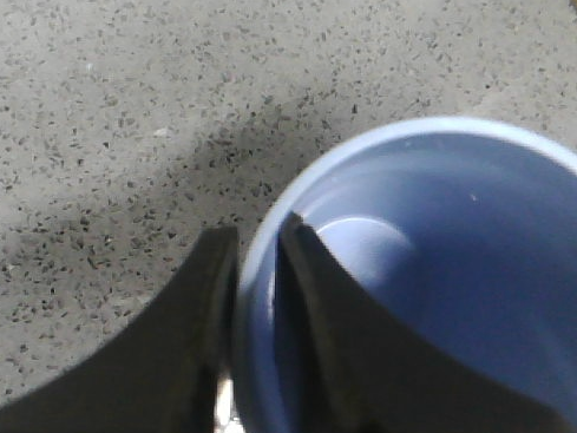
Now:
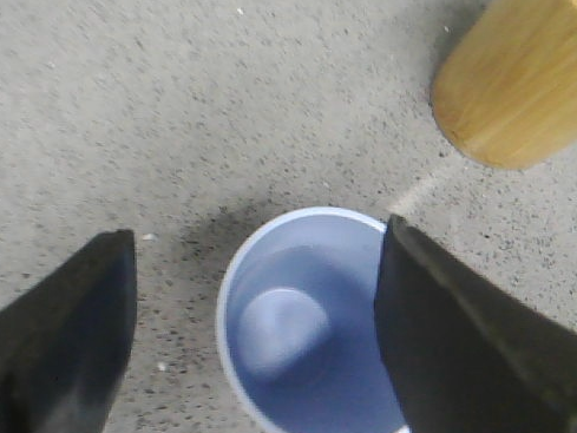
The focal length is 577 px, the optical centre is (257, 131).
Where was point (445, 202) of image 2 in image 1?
out of view
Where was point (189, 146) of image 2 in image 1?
[223, 11]
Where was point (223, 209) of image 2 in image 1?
[269, 99]
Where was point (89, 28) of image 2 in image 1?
out of view
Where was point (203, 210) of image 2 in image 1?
[241, 99]
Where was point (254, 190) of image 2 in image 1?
[313, 76]
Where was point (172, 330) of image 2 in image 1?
hidden
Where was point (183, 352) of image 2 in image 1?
hidden
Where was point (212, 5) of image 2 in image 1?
out of view
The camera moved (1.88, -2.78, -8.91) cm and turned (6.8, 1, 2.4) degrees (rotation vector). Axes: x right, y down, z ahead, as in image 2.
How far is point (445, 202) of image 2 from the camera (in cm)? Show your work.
Same point in image 1: out of view, so can't triangulate
Estimated depth ≈ 32.4 cm
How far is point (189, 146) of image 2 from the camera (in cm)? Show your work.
Same point in image 1: (223, 11)
Lens distortion: small
Corrected for the turn = (223, 11) rotated by (-6.8, -1, -2.4) degrees = (210, 83)
Parallax in y = 83 - 146 = -63 px
Pixels from centre = 83 - 131 = -48 px
Depth = (focal length * move down - pixels from centre * move ahead) / parallax = (577 * (-2.78) - (-48) * (-8.91)) / (-63) = (-1604.06 - 427.68) / (-63) = -2031.74 / (-63) = 32.2 cm
